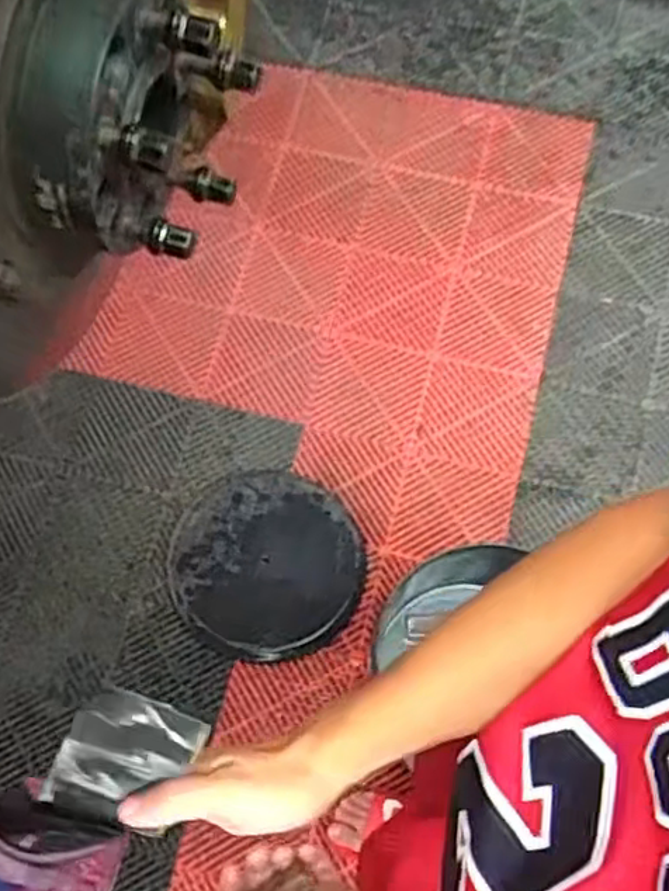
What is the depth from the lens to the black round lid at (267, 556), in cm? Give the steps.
Edge pixels: (168, 570), (367, 570)
True span across the view ≈ 34.1 cm
Apparent span = 367 - 168 = 199 px
Focal length ≈ 850 px
Distance from the camera = focal length · true span / apparent span = 850 · 34.1 / 199 = 145.7 cm
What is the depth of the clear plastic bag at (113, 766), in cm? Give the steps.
Edge pixels: (153, 699), (91, 822)
True span across the view ≈ 7.6 cm
Apparent span = √((153 - 91)² + (822 - 699)²) = 138 px
Distance from the camera = focal length · true span / apparent span = 850 · 7.6 / 138 = 46.8 cm
